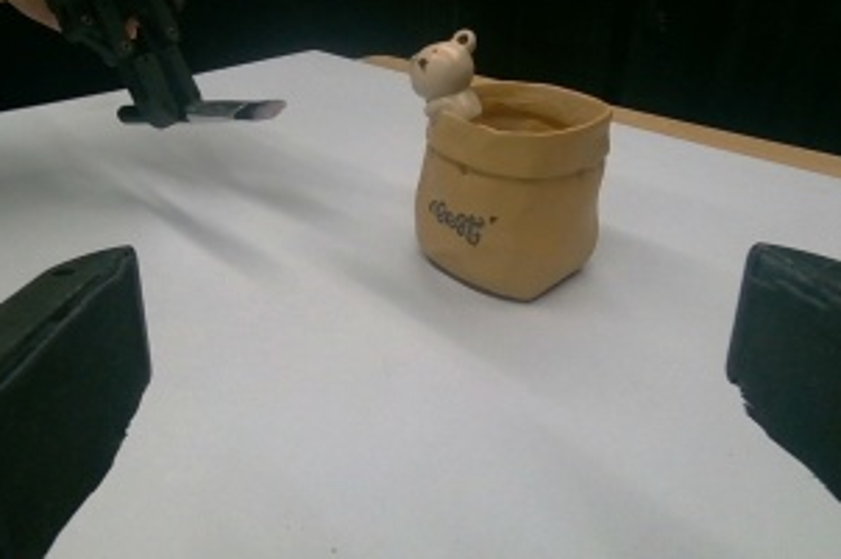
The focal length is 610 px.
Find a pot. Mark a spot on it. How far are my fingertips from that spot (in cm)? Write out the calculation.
Where the fingertips would meet: pixel (428, 260), depth ≈ 11.2 cm
Pot: pixel (508, 190), depth ≈ 24.1 cm
Forward = object depth − fingertip depth = 24.1 − 11.2 = 12.9 cm
Right of the fingertips ≈ 4.2 cm
Down from the fingertips ≈ -2.0 cm
Distance = √(forward² + right² + down²) = √(12.9² + 4.2² + (-2.0)²) = 13.7 cm
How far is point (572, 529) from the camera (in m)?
0.167
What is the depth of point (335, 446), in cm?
19.8
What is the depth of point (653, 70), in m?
1.623
